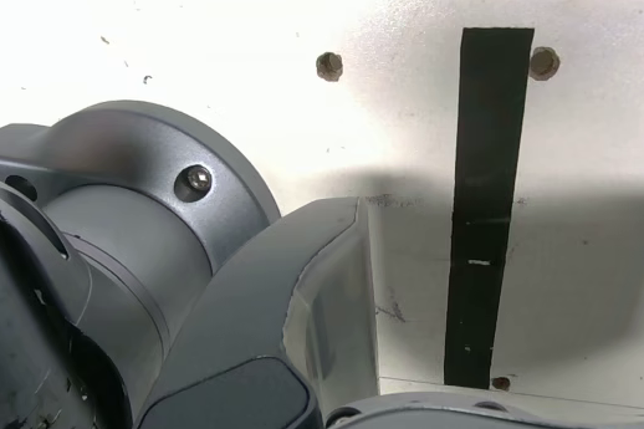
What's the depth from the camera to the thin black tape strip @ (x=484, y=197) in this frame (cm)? It's roughly 16.7 centimeters from the lens.
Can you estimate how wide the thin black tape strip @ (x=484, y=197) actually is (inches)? About 0.8 inches.
